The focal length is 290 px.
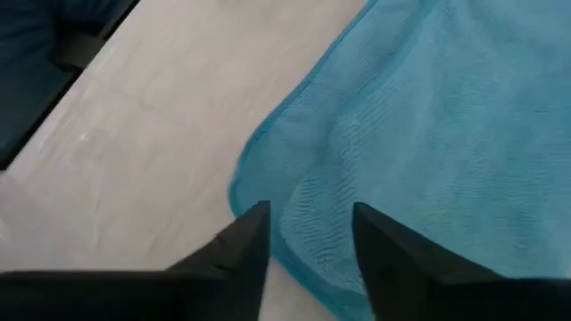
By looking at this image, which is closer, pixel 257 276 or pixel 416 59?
pixel 257 276

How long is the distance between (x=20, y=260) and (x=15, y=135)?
7.6cm

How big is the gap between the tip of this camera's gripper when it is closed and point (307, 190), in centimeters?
4.0

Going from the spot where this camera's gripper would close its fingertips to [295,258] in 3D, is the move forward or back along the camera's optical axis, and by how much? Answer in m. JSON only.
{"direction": "forward", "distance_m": 0.031}

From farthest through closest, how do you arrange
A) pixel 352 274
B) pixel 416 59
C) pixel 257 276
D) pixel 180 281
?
pixel 416 59 > pixel 352 274 > pixel 257 276 > pixel 180 281

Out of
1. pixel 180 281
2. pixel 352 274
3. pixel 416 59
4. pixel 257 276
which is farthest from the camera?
pixel 416 59

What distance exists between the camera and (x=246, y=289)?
0.07 meters

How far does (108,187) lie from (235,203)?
77mm

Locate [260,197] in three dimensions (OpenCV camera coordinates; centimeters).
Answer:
(-1.4, 1.9, 15.3)

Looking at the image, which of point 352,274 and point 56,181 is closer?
point 352,274

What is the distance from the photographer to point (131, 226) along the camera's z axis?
157mm

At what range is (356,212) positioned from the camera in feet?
0.33

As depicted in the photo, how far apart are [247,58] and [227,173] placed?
0.261 feet

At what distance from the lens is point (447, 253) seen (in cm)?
6.7

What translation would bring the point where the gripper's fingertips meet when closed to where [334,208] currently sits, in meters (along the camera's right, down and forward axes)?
(0.013, 0.005, 0.034)

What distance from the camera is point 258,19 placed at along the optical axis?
0.20 metres

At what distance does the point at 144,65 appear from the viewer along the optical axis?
0.19 meters

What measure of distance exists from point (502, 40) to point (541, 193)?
3.83 inches

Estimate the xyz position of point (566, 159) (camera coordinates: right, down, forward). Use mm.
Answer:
(150, -1, 153)

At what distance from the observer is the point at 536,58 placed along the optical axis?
0.17m

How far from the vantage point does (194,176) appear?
164 millimetres

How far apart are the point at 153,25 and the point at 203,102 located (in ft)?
0.24

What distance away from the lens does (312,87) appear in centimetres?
17.0

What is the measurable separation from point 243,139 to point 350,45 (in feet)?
0.29

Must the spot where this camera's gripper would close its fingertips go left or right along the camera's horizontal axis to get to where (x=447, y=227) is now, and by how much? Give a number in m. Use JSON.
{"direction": "right", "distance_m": 0.072}

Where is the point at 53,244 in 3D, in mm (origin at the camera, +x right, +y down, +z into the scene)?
(-128, 46, 156)

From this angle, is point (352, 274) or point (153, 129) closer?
point (352, 274)
